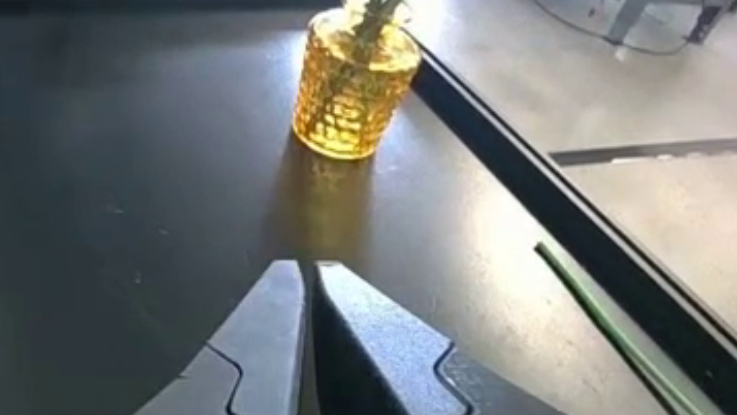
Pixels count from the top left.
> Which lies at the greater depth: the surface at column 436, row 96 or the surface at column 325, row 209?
surface at column 436, row 96
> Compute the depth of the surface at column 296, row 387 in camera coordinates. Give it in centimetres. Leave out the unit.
7
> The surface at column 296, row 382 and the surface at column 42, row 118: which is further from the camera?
surface at column 42, row 118
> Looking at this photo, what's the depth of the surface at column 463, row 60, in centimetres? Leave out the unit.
260
